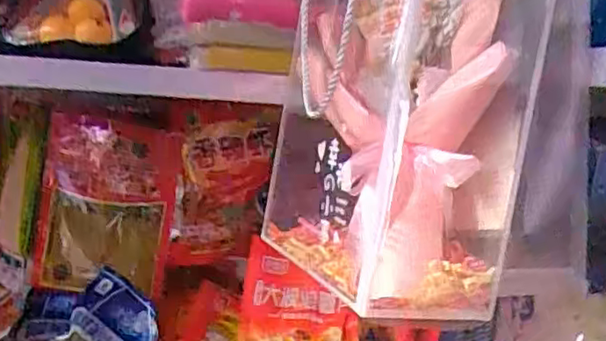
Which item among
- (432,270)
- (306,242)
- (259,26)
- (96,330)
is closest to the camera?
(432,270)

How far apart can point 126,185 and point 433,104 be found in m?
0.47

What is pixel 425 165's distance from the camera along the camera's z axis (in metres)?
0.46

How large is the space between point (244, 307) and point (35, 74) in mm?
384

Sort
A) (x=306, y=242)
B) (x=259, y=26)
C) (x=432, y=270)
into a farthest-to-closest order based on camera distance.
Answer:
(x=259, y=26), (x=306, y=242), (x=432, y=270)

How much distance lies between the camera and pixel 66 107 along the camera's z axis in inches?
30.66

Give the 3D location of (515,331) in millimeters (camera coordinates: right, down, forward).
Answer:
(192, 146, 568)

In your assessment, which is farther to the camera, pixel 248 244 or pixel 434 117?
pixel 248 244

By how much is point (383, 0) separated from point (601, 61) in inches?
7.33

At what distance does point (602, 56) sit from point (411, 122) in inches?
5.68

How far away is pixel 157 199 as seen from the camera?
79.5cm

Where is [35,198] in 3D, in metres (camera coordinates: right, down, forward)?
(-0.357, 0.037, 0.838)

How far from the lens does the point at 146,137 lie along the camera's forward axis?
78.6cm

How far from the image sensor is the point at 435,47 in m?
0.53

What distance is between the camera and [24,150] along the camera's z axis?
827mm

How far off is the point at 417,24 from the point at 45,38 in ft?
1.28

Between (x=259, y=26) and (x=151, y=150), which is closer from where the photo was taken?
(x=259, y=26)

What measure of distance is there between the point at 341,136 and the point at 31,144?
1.660 ft

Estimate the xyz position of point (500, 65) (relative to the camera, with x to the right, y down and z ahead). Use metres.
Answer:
(0.138, -0.073, 0.438)

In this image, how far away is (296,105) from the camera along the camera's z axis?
604 millimetres

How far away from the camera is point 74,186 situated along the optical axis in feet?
2.63

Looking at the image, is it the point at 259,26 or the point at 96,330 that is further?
the point at 96,330

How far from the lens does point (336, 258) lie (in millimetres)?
474
